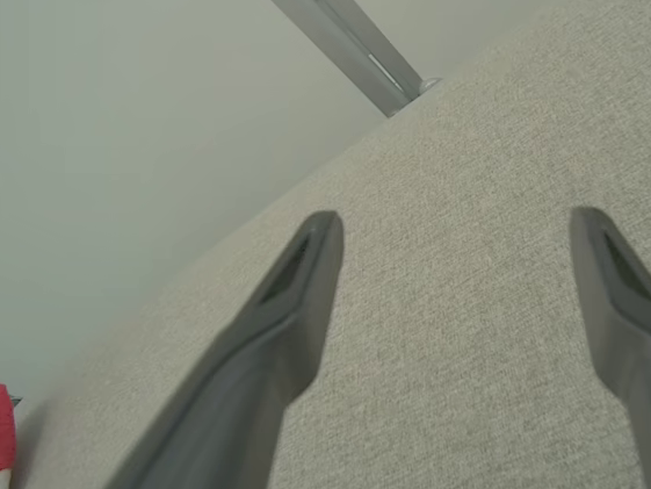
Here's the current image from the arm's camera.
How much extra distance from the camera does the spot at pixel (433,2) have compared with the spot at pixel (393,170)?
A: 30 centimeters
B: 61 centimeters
A
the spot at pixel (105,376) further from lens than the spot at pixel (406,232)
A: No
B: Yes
B
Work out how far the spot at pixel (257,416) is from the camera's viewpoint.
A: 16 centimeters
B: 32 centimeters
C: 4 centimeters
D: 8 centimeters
D
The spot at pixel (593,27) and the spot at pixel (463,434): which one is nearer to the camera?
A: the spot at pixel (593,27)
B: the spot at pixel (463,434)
B
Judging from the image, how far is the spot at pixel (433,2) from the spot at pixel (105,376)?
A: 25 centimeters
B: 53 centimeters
B
